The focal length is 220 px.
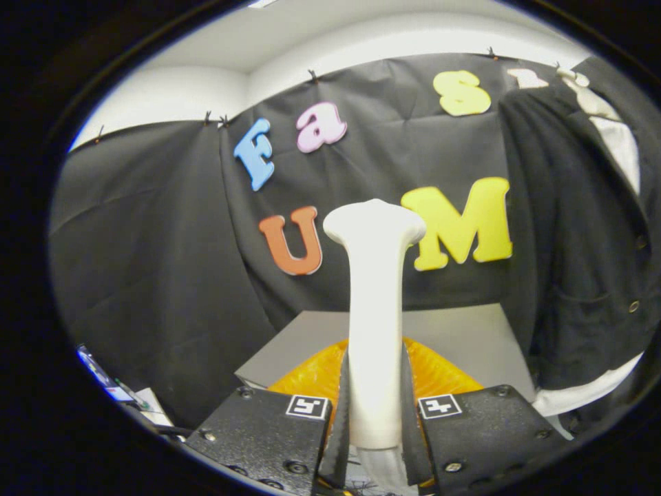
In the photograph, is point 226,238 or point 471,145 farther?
point 226,238

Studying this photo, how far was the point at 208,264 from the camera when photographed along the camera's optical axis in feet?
2.57

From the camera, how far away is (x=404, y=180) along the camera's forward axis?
532mm

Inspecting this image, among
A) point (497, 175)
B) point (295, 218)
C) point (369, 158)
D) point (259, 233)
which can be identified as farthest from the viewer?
point (259, 233)

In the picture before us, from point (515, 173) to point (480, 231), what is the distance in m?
0.21

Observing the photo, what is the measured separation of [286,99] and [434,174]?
0.66 m

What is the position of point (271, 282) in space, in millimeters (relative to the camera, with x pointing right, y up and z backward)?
(-235, -149, -840)

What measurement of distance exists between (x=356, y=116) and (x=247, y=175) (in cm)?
50.8

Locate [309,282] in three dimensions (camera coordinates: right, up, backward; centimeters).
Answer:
(-7.8, -13.8, -78.6)

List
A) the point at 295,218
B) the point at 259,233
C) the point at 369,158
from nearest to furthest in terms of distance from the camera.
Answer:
1. the point at 369,158
2. the point at 295,218
3. the point at 259,233

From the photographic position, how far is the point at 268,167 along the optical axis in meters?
0.76

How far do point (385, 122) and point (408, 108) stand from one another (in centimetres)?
8.6

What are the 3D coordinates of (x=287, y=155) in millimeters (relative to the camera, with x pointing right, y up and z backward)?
(-167, 367, -708)

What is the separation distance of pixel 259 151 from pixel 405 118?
554 millimetres

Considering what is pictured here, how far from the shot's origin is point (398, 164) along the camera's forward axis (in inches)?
20.85

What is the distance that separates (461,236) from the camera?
1.575ft

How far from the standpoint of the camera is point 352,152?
584mm

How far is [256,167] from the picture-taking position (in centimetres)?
78.8

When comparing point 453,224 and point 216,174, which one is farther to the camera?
point 216,174

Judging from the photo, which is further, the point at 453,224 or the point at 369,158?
the point at 369,158

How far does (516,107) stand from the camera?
209mm

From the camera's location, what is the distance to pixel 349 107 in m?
0.55

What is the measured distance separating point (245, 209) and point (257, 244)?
17.1 cm
